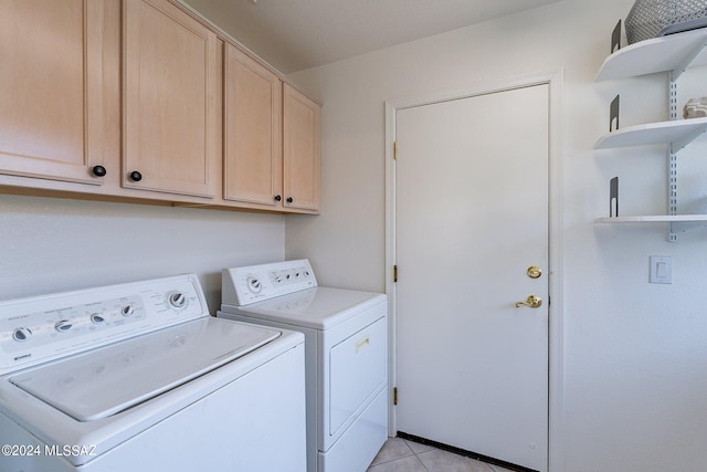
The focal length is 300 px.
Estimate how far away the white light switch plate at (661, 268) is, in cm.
139.2
